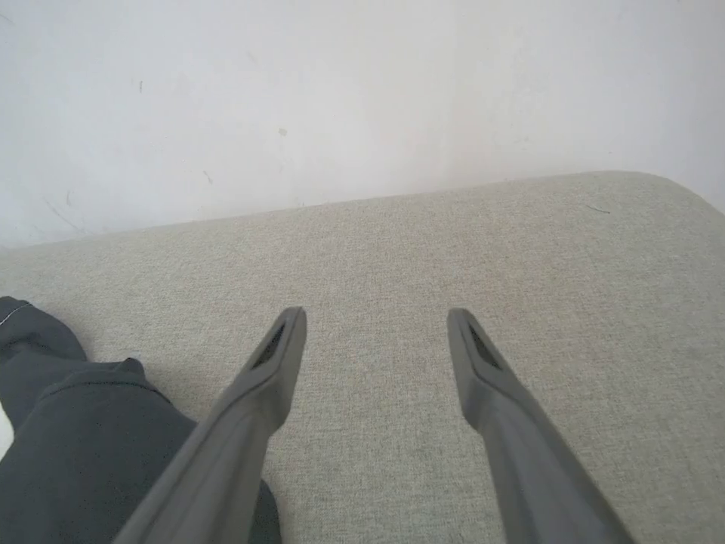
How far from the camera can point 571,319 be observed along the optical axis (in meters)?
0.242

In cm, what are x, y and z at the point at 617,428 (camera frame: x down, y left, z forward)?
(8.2, -13.4, 18.8)

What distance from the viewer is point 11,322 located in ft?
0.922

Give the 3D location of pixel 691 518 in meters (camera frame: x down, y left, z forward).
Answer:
(0.111, -0.148, 0.155)

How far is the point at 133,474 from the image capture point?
0.562ft

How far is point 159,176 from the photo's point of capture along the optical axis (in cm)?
53.1

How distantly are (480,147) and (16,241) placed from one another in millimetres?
753

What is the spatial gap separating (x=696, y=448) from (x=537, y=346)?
0.297ft

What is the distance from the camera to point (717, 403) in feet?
0.625

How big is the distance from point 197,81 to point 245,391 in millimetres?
472

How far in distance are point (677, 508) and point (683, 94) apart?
0.496 m

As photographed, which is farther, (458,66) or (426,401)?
(458,66)

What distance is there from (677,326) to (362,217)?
26.8cm

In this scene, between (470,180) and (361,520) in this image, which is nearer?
(361,520)

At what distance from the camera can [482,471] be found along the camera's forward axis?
181 millimetres

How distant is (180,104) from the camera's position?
18.17 inches

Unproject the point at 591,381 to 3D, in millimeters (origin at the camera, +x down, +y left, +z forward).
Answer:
(63, -132, 208)

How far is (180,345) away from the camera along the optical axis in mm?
268

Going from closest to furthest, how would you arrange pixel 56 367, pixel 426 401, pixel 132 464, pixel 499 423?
pixel 499 423 → pixel 132 464 → pixel 426 401 → pixel 56 367

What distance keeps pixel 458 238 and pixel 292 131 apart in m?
0.280

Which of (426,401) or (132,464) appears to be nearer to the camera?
(132,464)

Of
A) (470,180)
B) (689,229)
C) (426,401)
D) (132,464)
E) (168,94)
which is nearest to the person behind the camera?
(132,464)

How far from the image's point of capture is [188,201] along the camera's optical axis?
1.831 ft
